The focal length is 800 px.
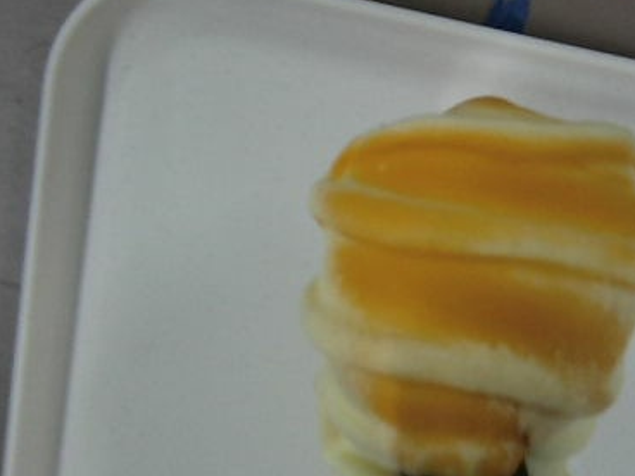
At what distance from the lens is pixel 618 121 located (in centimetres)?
19.3

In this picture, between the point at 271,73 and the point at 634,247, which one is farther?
the point at 271,73

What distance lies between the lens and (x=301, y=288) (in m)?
0.21

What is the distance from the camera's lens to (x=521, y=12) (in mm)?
190

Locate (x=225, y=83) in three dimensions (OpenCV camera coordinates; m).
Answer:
(-0.023, -0.039, 0.203)

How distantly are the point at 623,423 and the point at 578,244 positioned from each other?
96 millimetres

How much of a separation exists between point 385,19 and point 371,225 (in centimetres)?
6.8

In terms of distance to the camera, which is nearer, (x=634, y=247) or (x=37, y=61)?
(x=634, y=247)

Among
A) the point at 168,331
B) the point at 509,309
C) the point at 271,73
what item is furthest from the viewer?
the point at 168,331

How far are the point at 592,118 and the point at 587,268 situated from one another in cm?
6.7

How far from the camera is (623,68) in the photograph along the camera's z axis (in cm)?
18.4

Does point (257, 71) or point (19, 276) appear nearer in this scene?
point (257, 71)

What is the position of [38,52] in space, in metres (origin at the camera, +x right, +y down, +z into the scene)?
(-0.070, -0.047, 0.209)

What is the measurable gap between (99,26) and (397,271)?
0.338ft

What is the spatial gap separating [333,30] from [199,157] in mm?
48

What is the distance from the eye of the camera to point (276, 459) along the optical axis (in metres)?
0.23

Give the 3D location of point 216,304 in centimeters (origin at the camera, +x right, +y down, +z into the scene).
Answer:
(-2.7, 1.8, 22.0)

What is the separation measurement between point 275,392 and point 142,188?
2.59 inches

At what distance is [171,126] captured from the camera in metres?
0.21

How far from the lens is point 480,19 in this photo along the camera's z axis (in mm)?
192

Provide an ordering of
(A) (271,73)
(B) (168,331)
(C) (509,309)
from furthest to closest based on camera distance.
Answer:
(B) (168,331) → (A) (271,73) → (C) (509,309)

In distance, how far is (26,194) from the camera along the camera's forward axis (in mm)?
220

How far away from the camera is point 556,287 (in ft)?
0.46
